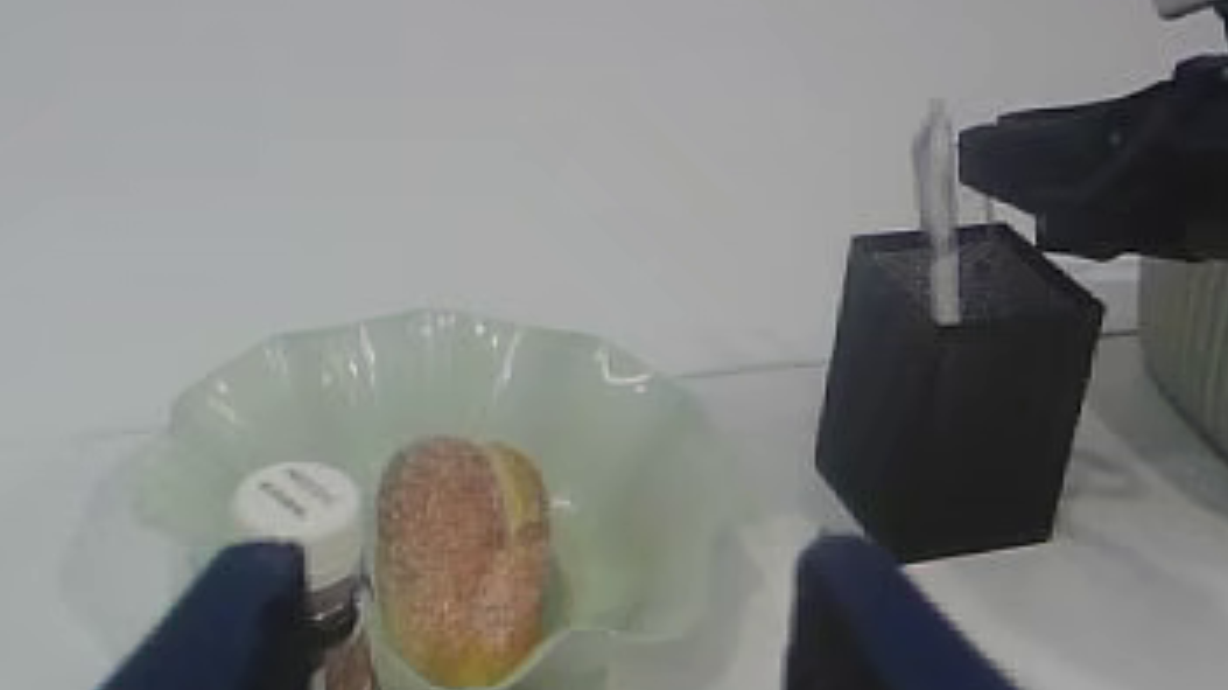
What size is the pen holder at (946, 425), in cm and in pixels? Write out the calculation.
True span ≈ 13.4 cm
Edge pixels: (928, 558), (985, 227)
Span in the image = sqrt((985 - 928)^2 + (558 - 227)^2) = 336 px
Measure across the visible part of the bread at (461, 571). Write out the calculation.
True span ≈ 8.9 cm
Edge pixels: (461, 439), (461, 688)
Span in the image = 688 - 439 = 249 px
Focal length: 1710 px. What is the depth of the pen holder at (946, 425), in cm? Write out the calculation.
Depth = focal length * true span / span in the image = 1710 * 13.4 / 336 = 68.2 cm
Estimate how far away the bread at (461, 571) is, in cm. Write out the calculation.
Depth = focal length * true span / span in the image = 1710 * 8.9 / 249 = 61.1 cm
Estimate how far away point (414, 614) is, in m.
0.568
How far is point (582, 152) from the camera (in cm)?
100.3
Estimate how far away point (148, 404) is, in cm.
74.4
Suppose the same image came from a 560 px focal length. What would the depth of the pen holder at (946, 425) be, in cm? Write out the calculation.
Depth = focal length * true span / span in the image = 560 * 13.4 / 336 = 22.3 cm
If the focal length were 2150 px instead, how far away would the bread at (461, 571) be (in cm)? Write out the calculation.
Depth = focal length * true span / span in the image = 2150 * 8.9 / 249 = 76.8 cm
